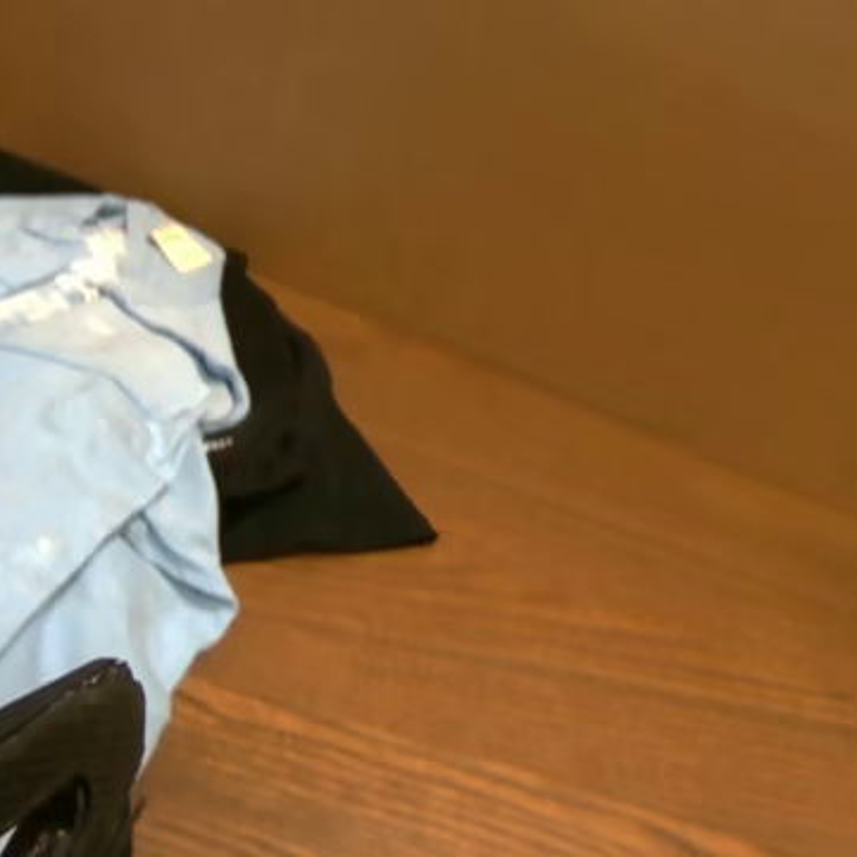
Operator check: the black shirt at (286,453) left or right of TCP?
left
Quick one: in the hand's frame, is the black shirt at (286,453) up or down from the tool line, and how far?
down by 0.111 m
